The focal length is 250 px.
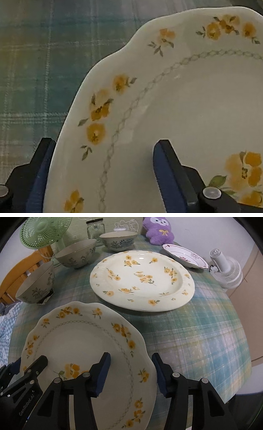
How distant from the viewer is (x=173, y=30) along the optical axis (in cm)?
13.0

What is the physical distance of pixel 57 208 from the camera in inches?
3.55

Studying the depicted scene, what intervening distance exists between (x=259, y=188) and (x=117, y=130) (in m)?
0.095

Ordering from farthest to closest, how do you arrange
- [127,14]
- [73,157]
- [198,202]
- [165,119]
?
1. [127,14]
2. [165,119]
3. [73,157]
4. [198,202]

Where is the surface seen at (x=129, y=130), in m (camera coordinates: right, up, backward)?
(-0.001, -0.012, -0.125)

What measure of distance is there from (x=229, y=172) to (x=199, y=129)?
0.032 metres

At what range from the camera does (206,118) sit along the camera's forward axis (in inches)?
5.53

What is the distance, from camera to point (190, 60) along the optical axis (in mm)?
140

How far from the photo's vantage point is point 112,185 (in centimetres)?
11.4

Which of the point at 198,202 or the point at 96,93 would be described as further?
the point at 96,93

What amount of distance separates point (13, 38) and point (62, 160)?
0.345 ft

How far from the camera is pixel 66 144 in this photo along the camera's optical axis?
3.96 inches

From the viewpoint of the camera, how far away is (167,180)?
9.7cm

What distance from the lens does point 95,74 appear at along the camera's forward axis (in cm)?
11.2

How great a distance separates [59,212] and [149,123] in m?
0.064

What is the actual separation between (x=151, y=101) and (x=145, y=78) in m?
0.013

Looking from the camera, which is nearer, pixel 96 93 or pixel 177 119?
pixel 96 93

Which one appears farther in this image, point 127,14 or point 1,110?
point 127,14

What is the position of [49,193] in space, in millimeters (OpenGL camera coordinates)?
(-32, -36, -91)

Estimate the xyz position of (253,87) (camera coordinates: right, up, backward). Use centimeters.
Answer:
(8.0, 1.0, -14.8)

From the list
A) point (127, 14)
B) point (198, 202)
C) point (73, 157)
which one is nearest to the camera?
point (198, 202)

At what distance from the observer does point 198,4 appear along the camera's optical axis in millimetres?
185

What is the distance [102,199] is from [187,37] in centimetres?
9.7
